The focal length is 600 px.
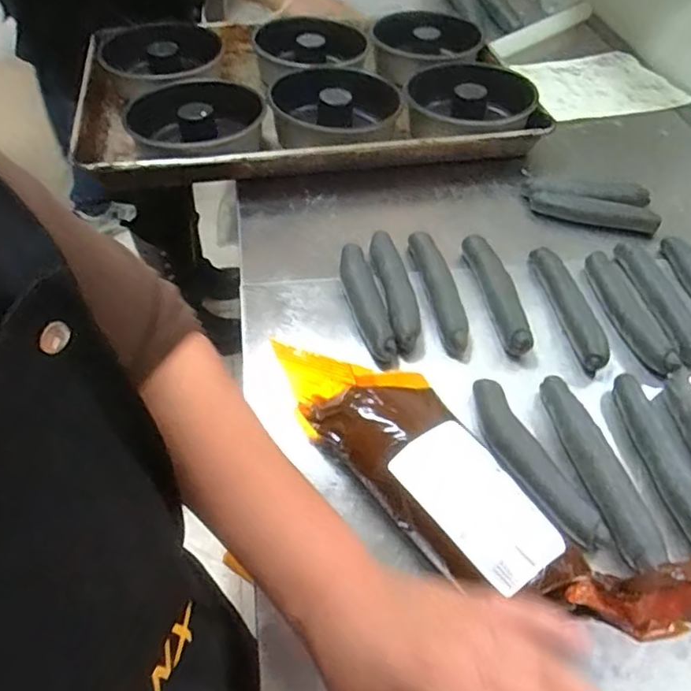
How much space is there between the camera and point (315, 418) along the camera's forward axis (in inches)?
19.03

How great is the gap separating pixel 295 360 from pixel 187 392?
17.1 cm

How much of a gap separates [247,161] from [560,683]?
23.98 inches

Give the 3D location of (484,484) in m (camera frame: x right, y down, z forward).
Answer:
(0.099, 0.099, 0.429)

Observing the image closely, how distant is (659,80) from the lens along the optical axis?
94.7cm

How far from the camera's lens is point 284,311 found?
59.8cm

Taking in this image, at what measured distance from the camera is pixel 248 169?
2.348 ft

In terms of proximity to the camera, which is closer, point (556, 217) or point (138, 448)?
point (138, 448)

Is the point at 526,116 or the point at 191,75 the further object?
the point at 191,75

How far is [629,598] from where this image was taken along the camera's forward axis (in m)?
0.353

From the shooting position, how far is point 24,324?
0.205 m

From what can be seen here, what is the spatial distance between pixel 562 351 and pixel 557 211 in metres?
0.216

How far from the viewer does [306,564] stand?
31.5cm

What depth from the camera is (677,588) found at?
33.7 centimetres

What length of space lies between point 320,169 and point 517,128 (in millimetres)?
253

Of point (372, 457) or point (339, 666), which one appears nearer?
point (339, 666)

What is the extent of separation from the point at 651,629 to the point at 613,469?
14.0 centimetres

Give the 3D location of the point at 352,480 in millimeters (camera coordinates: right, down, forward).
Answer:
(6, 106, 475)

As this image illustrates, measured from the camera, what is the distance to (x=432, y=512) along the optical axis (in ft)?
1.359

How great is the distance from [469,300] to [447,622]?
37.8cm

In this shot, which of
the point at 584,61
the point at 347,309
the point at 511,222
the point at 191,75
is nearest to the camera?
the point at 347,309

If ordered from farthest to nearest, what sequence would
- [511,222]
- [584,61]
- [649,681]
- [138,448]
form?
[584,61] → [511,222] → [649,681] → [138,448]

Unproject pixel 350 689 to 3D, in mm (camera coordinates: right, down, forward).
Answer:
(2, 165, 289)
